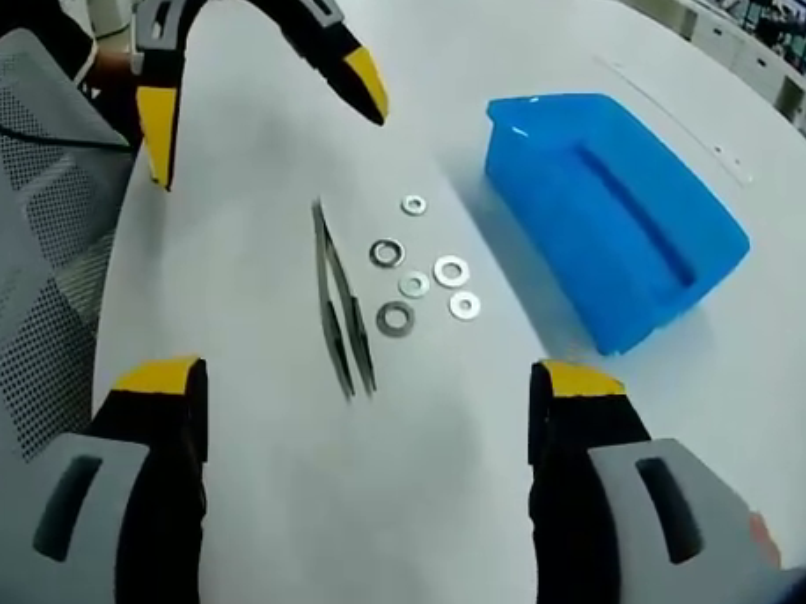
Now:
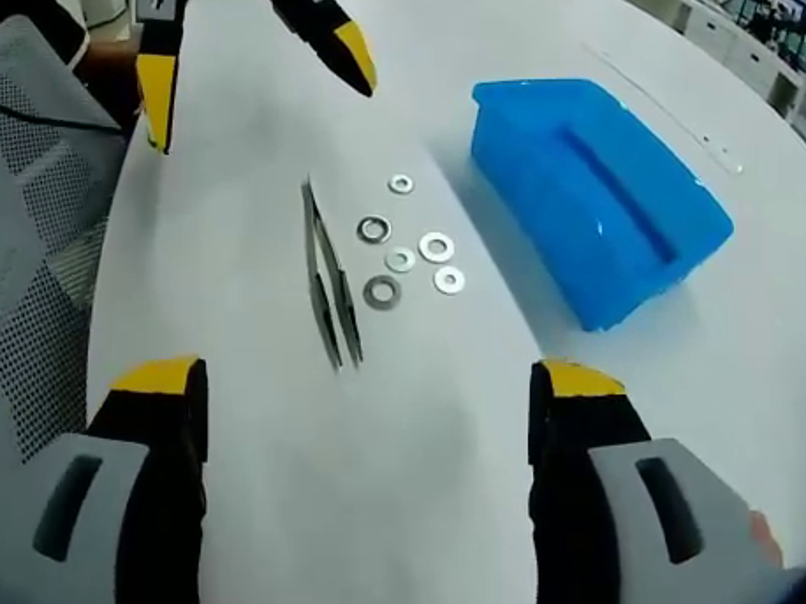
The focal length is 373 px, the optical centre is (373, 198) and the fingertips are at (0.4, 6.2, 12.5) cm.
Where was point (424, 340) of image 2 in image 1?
[439, 366]
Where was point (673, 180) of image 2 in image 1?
[688, 195]
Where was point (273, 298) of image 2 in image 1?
[283, 324]
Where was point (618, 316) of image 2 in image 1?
[635, 339]
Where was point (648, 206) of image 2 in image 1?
[664, 224]
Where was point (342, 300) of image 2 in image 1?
[355, 328]
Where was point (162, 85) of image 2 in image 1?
[163, 120]
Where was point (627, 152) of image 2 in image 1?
[641, 167]
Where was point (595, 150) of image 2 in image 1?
[610, 166]
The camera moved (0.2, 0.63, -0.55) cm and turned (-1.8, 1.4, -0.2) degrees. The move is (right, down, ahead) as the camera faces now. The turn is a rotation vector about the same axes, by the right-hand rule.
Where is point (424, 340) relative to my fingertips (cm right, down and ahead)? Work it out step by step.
Same point in image 1: (439, 366)
Lens distortion: too large to triangulate
Estimated depth: about 16.4 cm
Right of the camera: about 2.4 cm
Down from the camera: about 6.6 cm
Offset = (right, down, depth) - fingertips = (2.4, 6.6, 16.4) - (0.4, 6.2, 12.5) = (2.0, 0.4, 3.9) cm
Between the fingers? no
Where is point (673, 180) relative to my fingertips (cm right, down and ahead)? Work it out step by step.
Same point in image 1: (688, 195)
Lens distortion: too large to triangulate
Estimated depth: about 19.1 cm
Right of the camera: about 20.2 cm
Down from the camera: about -1.2 cm
Offset = (right, down, depth) - fingertips = (20.2, -1.2, 19.1) - (0.4, 6.2, 12.5) = (19.8, -7.4, 6.6) cm
Between the fingers? no
